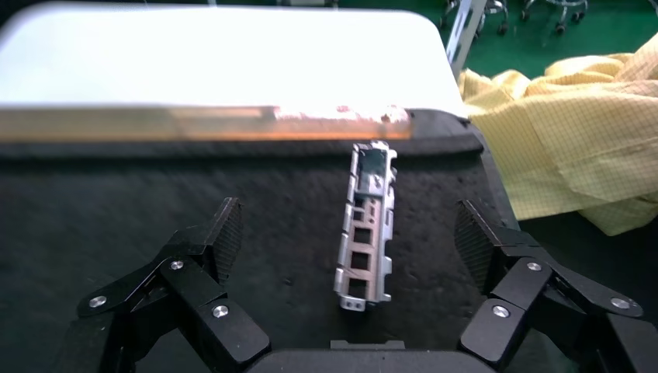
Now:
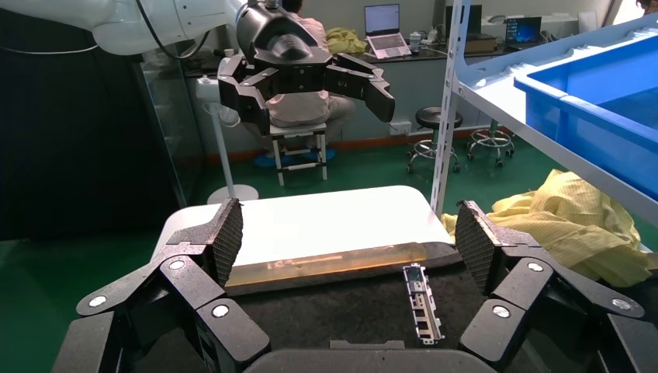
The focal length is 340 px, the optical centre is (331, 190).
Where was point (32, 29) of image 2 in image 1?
out of view
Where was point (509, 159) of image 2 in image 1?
[574, 26]
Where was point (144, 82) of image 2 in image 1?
out of view
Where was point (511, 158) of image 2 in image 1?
[577, 25]
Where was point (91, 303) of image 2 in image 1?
on the gripper
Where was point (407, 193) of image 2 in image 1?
[413, 22]
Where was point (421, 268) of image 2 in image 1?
[389, 154]
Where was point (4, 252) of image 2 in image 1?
out of view
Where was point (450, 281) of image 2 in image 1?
[439, 183]
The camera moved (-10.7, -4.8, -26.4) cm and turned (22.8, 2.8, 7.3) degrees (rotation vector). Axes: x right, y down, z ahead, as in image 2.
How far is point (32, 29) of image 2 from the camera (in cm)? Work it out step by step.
Same point in image 1: out of view, so can't triangulate
Depth ≈ 135.7 cm
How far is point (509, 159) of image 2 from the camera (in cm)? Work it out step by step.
Same point in image 1: (574, 26)
Lens distortion: small
Without the rotation = (574, 26) rotated by (-22.8, -2.8, -7.3) degrees = (514, 151)
Disparity in y = 151 - 159 = -8 px, too small to triangulate
Depth ≈ 266.4 cm
